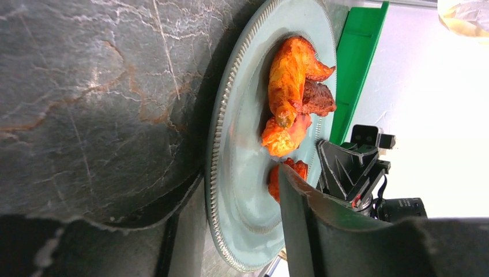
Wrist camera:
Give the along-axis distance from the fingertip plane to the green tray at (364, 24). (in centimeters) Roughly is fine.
35 centimeters
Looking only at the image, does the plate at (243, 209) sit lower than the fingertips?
yes
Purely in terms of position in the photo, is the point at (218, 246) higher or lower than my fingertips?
lower
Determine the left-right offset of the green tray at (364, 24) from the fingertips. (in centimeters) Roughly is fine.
right by 21 centimeters
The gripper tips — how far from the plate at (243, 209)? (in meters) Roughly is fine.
0.05 meters
